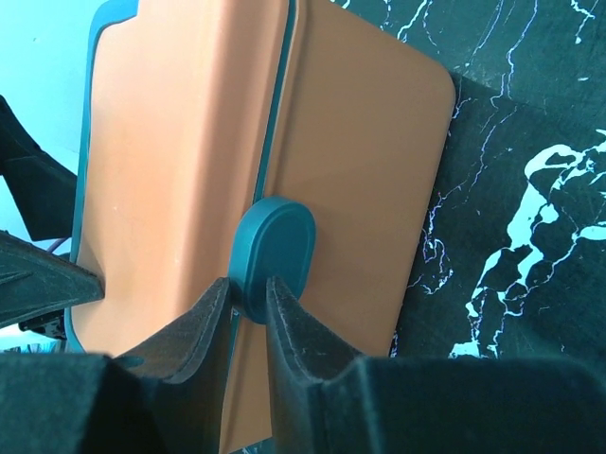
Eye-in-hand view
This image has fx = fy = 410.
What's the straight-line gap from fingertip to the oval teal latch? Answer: 0.025m
